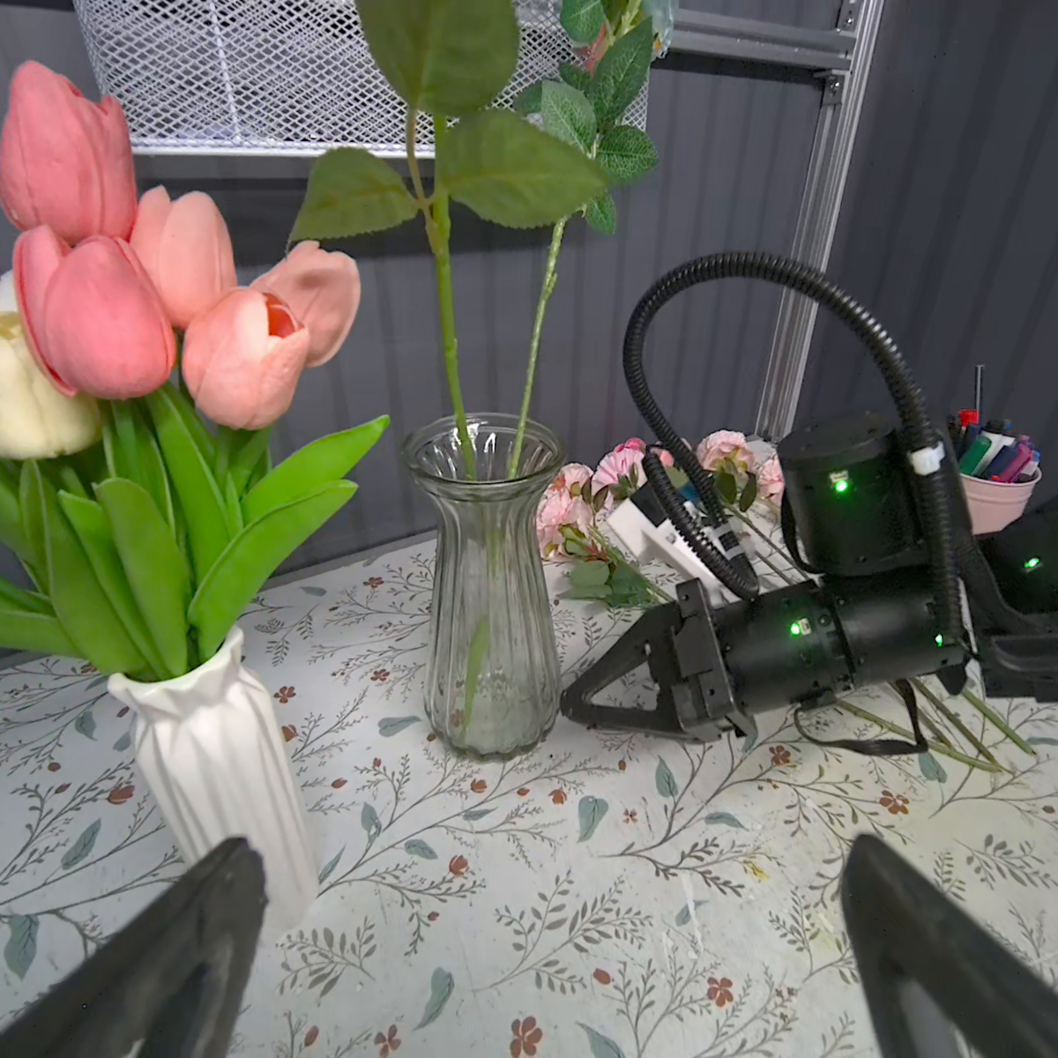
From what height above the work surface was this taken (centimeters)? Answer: It's 35.8 cm up.
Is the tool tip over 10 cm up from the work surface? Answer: Yes
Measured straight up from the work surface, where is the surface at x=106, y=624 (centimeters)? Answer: Its height is 21.1 cm.
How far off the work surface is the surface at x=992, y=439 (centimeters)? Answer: Its height is 13.9 cm.
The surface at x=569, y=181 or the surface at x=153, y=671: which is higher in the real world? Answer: It's the surface at x=569, y=181.
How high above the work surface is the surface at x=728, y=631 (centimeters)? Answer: It's 16.0 cm up.
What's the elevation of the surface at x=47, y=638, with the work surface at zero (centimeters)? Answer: Its height is 21.0 cm.
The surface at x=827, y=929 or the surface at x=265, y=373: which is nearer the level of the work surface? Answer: It's the surface at x=827, y=929.
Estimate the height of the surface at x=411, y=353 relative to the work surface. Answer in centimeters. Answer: Its height is 18.3 cm.
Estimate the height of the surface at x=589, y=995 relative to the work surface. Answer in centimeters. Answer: Its height is 0.0 cm.
